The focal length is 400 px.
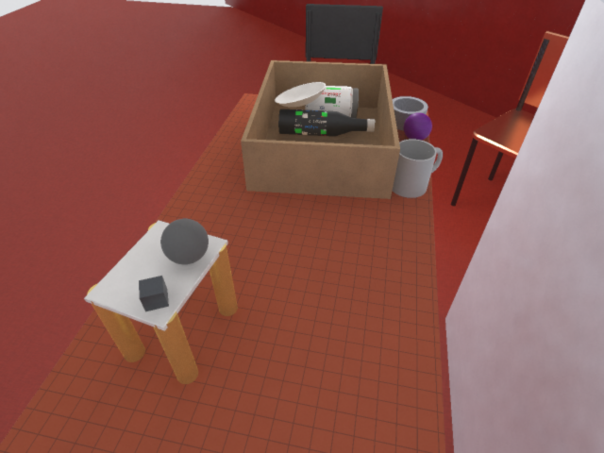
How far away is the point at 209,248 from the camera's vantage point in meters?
0.52

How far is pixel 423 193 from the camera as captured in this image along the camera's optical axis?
83.0cm

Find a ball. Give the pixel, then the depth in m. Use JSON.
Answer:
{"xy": [184, 242], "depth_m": 0.464}

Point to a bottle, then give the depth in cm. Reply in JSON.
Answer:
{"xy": [320, 123], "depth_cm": 95.2}

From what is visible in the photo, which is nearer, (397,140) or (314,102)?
(397,140)

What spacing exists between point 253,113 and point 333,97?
0.25 metres

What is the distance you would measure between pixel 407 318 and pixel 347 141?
510 millimetres

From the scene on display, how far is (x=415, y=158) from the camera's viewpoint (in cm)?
84.3

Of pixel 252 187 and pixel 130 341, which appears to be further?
pixel 252 187

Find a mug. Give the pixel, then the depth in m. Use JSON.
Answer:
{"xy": [415, 170], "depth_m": 0.777}

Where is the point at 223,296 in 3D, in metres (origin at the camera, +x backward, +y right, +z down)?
(-0.581, -0.115, 0.102)

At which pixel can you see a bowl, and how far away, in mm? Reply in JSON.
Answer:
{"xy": [301, 94], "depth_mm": 995}

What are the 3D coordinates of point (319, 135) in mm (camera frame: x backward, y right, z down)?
(-982, 43, -224)

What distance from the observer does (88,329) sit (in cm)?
59.7

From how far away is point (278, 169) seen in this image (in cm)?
79.5

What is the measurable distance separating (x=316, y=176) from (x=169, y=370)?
443mm

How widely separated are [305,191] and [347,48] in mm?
1795

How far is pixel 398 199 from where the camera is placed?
820mm

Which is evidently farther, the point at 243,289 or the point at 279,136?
the point at 279,136

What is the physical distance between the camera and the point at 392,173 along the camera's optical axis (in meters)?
0.78

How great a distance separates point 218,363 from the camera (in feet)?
1.83
